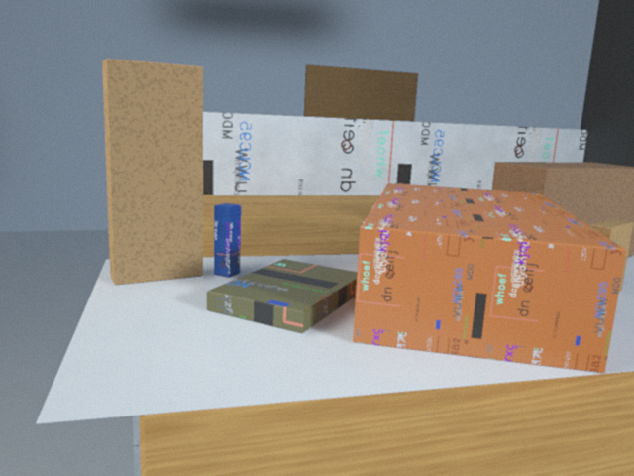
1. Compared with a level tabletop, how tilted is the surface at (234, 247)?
90 degrees
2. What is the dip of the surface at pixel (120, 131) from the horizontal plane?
90 degrees
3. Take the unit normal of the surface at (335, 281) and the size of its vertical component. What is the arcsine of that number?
90 degrees
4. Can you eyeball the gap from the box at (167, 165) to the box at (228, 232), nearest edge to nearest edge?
0.9cm
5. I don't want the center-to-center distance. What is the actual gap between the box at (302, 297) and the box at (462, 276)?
0.4cm
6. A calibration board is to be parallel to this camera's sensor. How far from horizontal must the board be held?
77 degrees
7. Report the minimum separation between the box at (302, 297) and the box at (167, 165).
5.0cm
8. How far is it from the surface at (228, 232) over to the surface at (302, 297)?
10.2cm
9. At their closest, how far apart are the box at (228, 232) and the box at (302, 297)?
3.0cm
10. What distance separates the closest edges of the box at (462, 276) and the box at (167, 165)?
13.1cm
